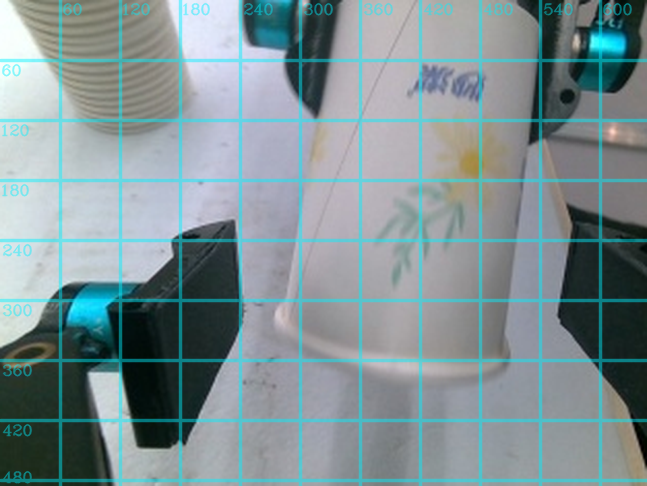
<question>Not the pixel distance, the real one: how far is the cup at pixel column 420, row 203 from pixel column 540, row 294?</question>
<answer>0.147 m</answer>
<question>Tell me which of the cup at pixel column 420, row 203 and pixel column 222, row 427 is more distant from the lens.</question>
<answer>Pixel column 222, row 427</answer>
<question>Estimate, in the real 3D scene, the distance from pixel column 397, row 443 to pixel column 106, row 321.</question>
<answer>0.130 m</answer>
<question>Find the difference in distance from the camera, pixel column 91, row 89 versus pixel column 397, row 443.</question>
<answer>0.087 m</answer>
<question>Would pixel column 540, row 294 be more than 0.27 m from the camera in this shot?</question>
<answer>No</answer>
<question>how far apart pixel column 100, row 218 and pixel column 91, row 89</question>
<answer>0.075 m</answer>
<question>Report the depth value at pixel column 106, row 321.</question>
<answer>0.082 m</answer>
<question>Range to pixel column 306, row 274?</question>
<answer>0.104 m</answer>
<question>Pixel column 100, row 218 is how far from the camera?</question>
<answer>0.245 m</answer>
